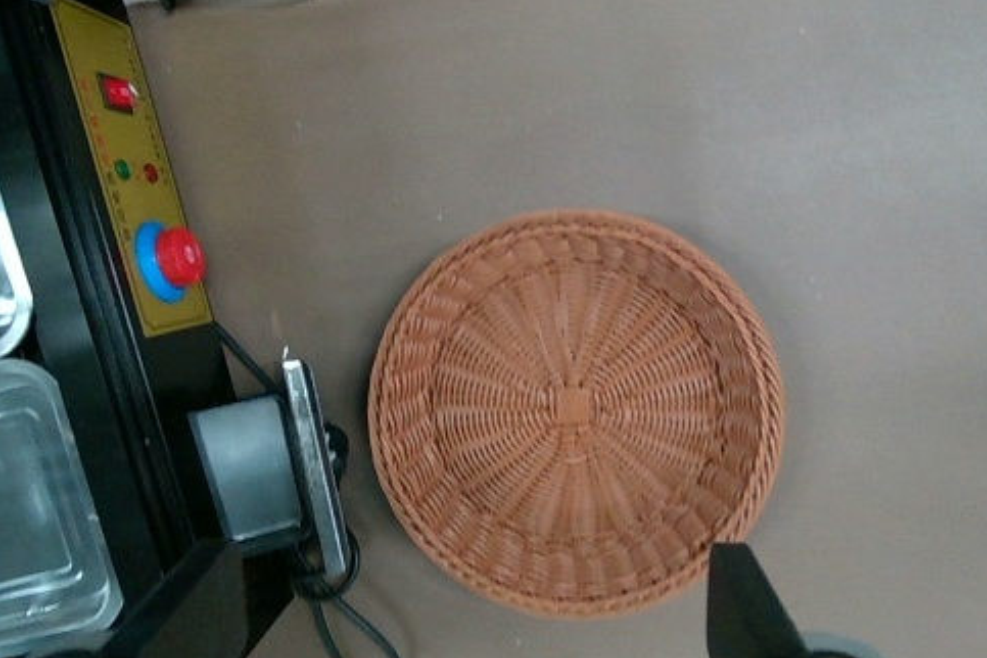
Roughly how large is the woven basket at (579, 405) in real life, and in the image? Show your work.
Actual size ≈ 28.7 cm
Edges: (370, 413), (781, 413)
Apparent size = 781 - 370 = 411 px
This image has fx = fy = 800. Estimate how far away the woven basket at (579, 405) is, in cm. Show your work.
Depth = focal length · actual size / apparent size = 800 · 28.7 / 411 = 55.9 cm
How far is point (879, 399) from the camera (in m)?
0.600
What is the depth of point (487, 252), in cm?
55.6
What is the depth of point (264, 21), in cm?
60.0
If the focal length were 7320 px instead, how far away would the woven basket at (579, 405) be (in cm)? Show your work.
Depth = focal length · actual size / apparent size = 7320 · 28.7 / 411 = 511.2 cm
